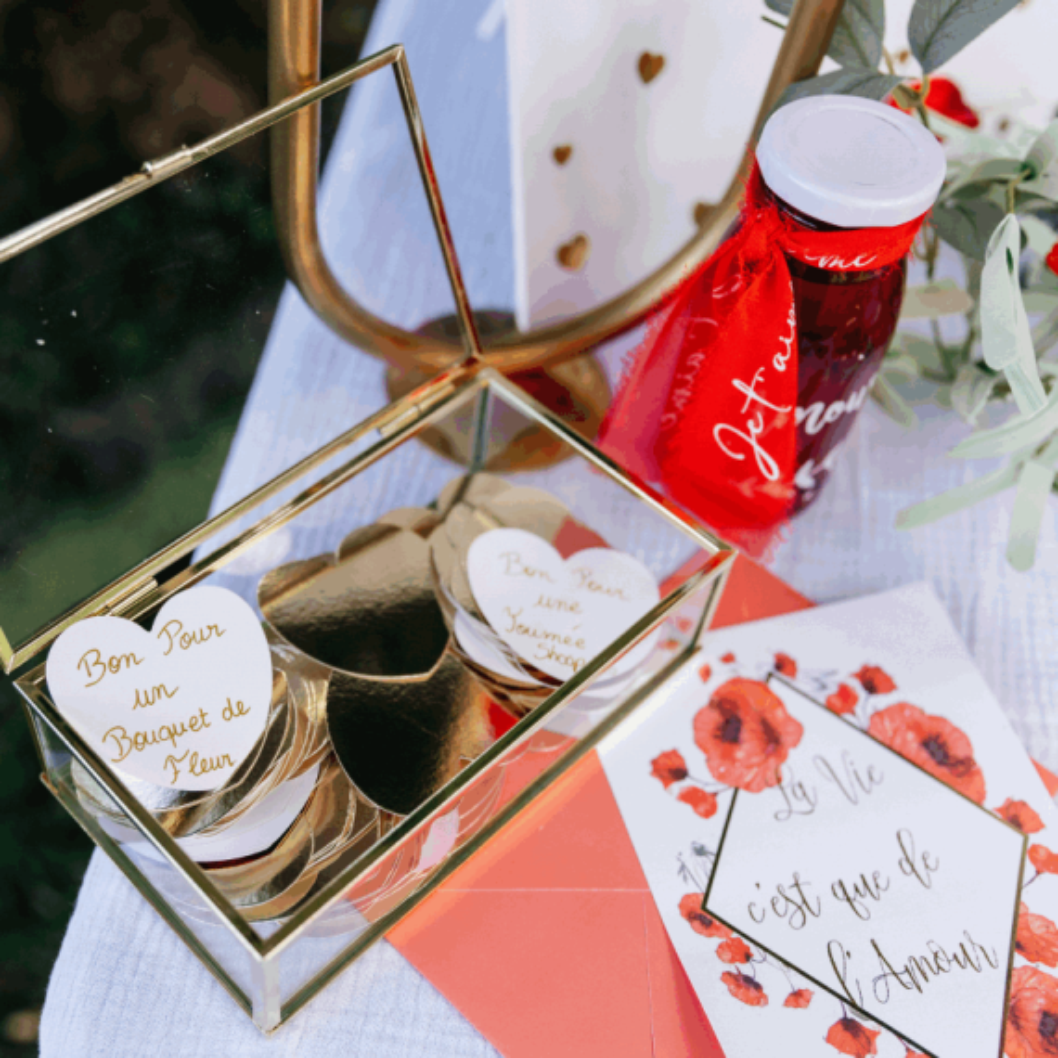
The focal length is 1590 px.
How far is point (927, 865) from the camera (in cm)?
47.9
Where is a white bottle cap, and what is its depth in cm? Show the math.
Pixel: (851, 162)
Opposite edges: (760, 141), (943, 180)
Size in the image = sqrt((943 - 760)**2 + (180 - 141)**2) = 187 px
True size ~ 5.2 cm
Distance = focal length * true size / size in the image = 1590 * 5.2 / 187 = 44.2 cm
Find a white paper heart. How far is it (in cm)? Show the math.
Pixel: (167, 689)
Opposite edges: (52, 693), (270, 683)
Size in the image = sqrt((270 - 52)**2 + (693 - 683)**2) = 218 px
True size ~ 6.1 cm
Distance = focal length * true size / size in the image = 1590 * 6.1 / 218 = 44.5 cm
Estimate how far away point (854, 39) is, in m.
0.500
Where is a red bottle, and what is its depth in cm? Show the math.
Pixel: (847, 301)
Opposite edges: (806, 505), (854, 101)
Size in the image = sqrt((854 - 806)**2 + (505 - 101)**2) = 407 px
True size ~ 11.5 cm
Distance = focal length * true size / size in the image = 1590 * 11.5 / 407 = 44.9 cm
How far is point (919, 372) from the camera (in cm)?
58.5
